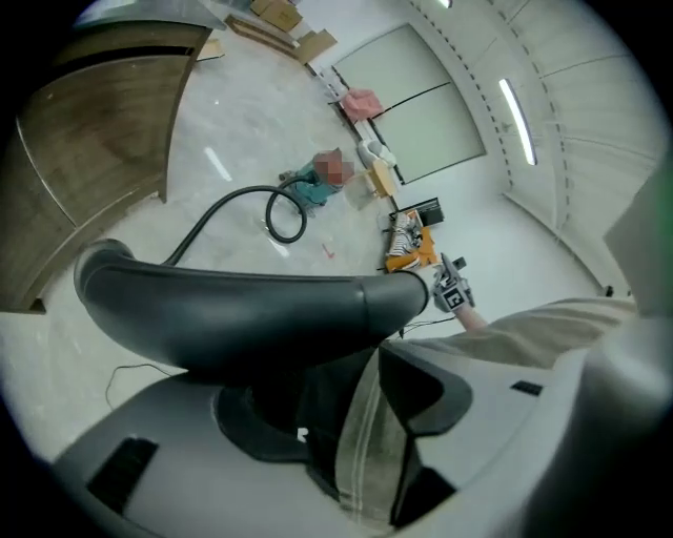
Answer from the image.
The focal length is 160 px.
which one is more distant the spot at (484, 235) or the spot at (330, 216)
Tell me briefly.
That's the spot at (484, 235).
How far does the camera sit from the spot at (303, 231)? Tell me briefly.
1.1 m.
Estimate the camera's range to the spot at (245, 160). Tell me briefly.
It's 0.9 m away.
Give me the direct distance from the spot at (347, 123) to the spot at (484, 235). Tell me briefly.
Somewhere around 3.7 m.
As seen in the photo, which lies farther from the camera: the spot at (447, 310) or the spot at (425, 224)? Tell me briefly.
That would be the spot at (425, 224).
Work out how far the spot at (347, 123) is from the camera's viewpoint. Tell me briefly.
I'd estimate 2.9 m.
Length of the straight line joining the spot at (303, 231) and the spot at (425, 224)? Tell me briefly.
About 3.1 m apart.
